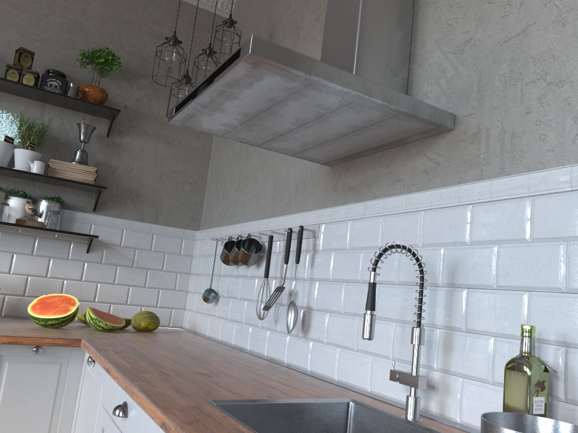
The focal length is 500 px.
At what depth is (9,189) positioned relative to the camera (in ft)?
9.60

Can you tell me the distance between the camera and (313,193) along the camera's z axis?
89.2 inches

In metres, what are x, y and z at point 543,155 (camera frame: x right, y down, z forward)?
(0.60, -0.16, 1.29)

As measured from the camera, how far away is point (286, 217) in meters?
2.35

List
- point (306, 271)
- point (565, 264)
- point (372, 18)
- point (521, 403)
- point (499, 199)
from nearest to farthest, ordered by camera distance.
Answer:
point (521, 403) → point (565, 264) → point (499, 199) → point (372, 18) → point (306, 271)

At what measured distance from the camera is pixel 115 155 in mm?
3254

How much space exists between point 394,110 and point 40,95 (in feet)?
7.75

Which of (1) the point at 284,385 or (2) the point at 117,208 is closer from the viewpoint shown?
(1) the point at 284,385

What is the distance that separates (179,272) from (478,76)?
8.02ft

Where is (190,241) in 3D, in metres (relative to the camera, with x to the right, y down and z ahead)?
(-0.82, 0.17, 3.42)

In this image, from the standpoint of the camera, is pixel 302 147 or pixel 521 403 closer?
pixel 521 403

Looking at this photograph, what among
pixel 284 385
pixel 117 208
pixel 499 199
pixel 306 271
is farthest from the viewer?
pixel 117 208

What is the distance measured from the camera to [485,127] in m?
1.48

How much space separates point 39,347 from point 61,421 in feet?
1.15

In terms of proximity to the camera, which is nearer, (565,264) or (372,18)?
(565,264)

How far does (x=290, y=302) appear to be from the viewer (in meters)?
2.03

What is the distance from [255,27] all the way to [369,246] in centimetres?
211

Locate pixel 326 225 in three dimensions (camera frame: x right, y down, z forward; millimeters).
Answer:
(65, 36, 2046)

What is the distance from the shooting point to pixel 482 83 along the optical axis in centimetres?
152

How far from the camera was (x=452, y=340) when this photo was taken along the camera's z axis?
138cm

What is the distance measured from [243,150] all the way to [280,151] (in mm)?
1117

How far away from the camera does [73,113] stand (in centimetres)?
314

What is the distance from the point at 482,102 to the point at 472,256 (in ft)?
1.56
